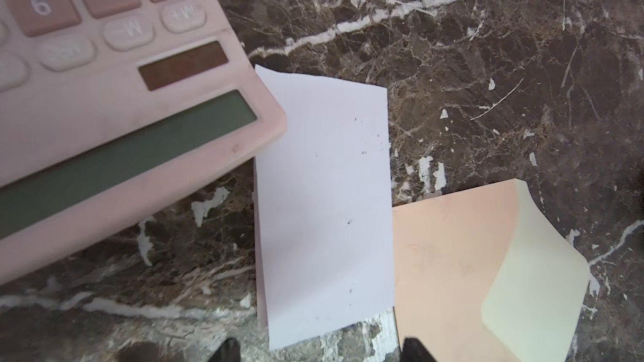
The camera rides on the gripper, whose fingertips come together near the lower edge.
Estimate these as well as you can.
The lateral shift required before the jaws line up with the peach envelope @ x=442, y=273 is 84 millimetres to the right.
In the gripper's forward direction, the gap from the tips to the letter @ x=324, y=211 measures 71 millimetres.
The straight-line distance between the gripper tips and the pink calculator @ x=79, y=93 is 119 millimetres.
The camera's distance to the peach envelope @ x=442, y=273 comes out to 190 millimetres.
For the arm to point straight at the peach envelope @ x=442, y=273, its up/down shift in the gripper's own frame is 43 millimetres down.
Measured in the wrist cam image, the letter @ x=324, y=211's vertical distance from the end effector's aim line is 10 millimetres up.
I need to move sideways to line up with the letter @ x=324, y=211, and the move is 4 millimetres to the right.
